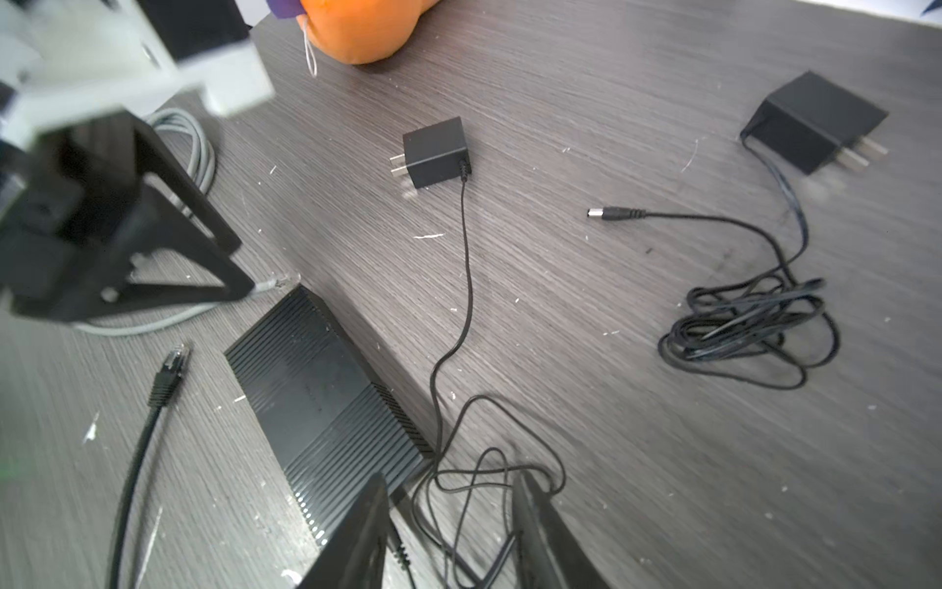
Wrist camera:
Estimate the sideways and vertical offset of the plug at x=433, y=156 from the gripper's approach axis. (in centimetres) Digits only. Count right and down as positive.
-1.0, -6.4

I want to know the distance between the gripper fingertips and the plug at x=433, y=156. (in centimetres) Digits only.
21.8

